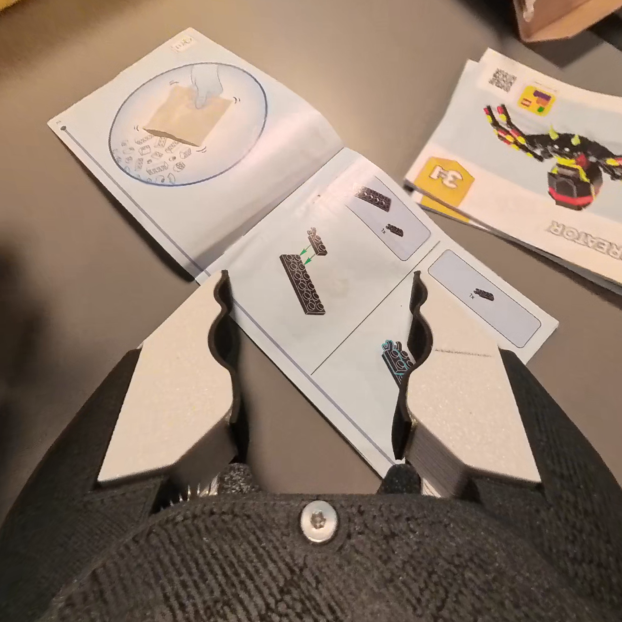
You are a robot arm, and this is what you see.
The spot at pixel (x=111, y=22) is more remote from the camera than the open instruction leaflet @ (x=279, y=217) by 4 cm.
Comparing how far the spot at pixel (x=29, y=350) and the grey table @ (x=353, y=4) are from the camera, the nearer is the spot at pixel (x=29, y=350).
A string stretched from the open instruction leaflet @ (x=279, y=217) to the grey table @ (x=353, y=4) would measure 16 cm.
